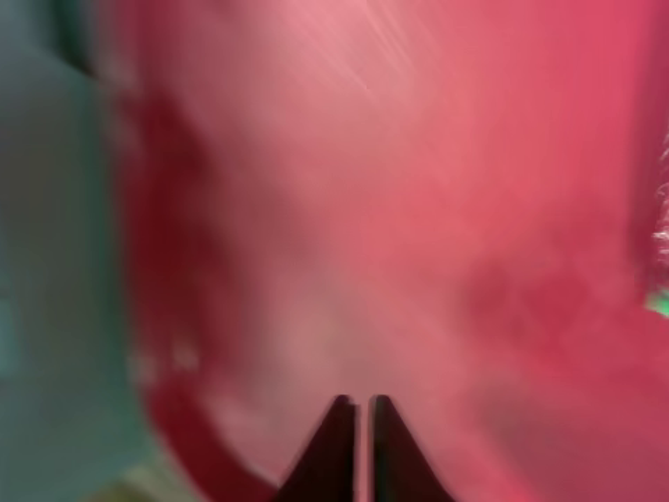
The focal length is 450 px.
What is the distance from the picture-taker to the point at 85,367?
174mm

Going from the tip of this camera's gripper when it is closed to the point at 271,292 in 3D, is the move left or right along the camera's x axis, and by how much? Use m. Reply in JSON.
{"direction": "left", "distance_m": 0.026}

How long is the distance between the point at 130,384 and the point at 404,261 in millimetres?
132

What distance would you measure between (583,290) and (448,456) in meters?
0.061

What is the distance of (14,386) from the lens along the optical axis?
15.9 centimetres

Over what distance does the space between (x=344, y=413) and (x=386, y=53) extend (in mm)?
84

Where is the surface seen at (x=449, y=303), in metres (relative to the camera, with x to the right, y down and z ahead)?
(0.030, 0.013, 0.114)

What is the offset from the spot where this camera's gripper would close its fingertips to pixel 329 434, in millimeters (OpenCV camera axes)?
(-6, -5, -21)

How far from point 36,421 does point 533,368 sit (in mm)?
169

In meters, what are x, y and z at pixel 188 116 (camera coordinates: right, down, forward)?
(-0.049, -0.046, 0.156)

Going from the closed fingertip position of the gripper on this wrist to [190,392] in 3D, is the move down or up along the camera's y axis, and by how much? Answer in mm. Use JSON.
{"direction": "down", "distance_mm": 21}

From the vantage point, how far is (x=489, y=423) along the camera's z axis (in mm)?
115

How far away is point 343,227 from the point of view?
5.06 inches

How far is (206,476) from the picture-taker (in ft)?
0.572

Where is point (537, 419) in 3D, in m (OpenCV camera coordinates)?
(0.050, 0.041, 0.107)

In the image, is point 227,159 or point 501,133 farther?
point 227,159

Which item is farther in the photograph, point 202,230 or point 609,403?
point 202,230

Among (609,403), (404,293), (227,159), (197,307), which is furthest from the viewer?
(197,307)

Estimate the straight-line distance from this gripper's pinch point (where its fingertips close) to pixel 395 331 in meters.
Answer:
0.035

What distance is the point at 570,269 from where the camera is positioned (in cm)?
9.6

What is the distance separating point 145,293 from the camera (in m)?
0.174

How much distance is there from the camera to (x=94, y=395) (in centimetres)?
18.0

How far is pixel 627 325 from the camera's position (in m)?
0.091

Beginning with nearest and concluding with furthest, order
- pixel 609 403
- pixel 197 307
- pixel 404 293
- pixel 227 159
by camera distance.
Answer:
1. pixel 609 403
2. pixel 404 293
3. pixel 227 159
4. pixel 197 307

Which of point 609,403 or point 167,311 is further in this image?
point 167,311

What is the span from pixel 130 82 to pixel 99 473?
15.6 cm

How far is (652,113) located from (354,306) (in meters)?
0.085
